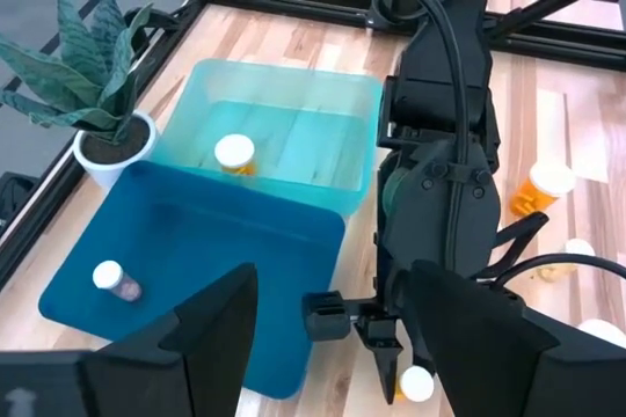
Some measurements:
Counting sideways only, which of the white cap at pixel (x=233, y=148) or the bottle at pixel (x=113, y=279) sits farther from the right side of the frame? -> The bottle.
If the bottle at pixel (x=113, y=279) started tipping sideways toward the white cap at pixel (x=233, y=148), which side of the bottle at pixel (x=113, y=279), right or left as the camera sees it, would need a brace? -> Right.
